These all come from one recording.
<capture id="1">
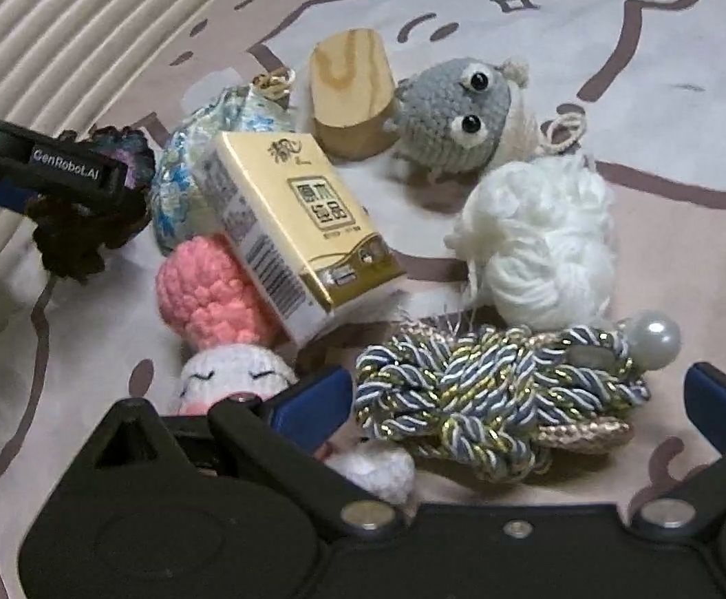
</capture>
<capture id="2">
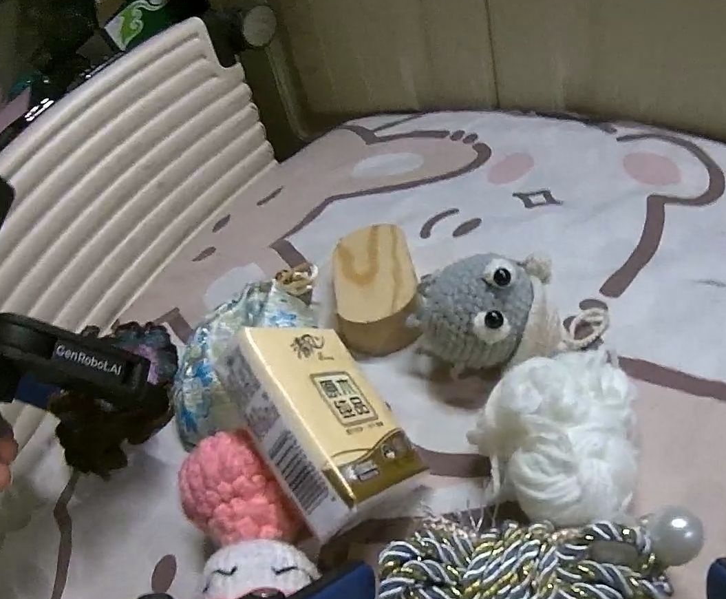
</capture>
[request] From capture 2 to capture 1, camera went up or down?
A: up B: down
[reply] B: down
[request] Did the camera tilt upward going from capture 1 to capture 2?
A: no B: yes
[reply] B: yes
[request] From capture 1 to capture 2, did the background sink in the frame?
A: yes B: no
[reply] A: yes
